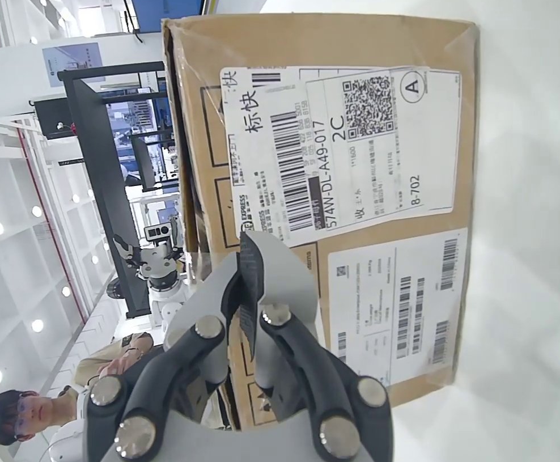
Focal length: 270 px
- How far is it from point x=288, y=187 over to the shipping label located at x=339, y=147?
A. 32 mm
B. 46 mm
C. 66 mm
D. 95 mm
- A
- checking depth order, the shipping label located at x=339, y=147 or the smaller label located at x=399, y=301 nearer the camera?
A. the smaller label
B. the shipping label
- B
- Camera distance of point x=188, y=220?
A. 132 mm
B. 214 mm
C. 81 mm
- A
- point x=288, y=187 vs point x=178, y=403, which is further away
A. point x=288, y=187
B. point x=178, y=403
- A
